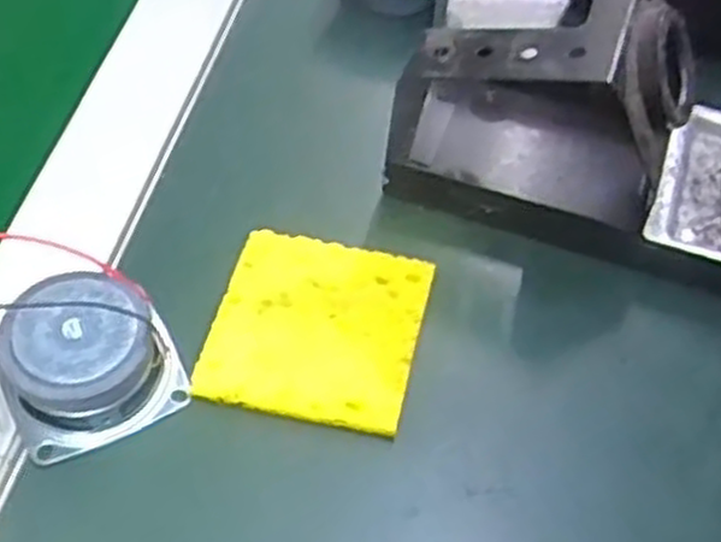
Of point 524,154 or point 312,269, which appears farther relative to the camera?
point 524,154

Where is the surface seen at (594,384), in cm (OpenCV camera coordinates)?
(7.8, 3.8, 29.9)

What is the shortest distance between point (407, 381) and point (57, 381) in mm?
106

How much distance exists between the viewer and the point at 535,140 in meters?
0.348

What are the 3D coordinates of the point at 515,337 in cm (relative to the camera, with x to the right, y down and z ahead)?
(5.3, 2.3, 30.7)

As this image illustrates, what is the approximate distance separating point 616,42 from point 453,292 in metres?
0.097

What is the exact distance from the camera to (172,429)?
28.0cm

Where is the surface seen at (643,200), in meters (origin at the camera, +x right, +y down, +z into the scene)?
(0.096, -0.024, 0.306)

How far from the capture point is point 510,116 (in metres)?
0.359

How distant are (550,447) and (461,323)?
51 millimetres

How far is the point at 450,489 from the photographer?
0.275 meters

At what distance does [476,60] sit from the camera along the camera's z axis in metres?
0.286

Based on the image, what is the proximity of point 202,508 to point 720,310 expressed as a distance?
180mm

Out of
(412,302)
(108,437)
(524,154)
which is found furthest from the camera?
(524,154)

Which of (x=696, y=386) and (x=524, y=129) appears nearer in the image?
(x=696, y=386)

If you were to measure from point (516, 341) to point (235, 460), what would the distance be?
0.102 metres

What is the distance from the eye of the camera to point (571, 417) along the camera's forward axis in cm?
29.4

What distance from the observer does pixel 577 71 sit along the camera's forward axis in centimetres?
27.3

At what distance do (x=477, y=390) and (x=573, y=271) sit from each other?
0.057m

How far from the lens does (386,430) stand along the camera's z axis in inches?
11.02

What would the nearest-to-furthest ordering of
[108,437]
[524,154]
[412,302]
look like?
[108,437] < [412,302] < [524,154]

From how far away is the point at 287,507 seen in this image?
277mm

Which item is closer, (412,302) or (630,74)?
(630,74)
